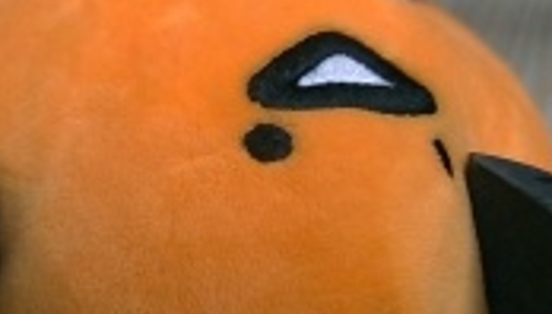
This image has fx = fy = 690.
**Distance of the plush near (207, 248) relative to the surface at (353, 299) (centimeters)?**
1.7 centimeters

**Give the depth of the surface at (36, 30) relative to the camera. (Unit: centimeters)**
9.0 centimeters

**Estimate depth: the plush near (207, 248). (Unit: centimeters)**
7.8 centimeters

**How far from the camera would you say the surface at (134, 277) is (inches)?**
3.0 inches

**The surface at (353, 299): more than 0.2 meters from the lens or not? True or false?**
false

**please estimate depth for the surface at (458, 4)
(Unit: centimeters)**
27.1 centimeters

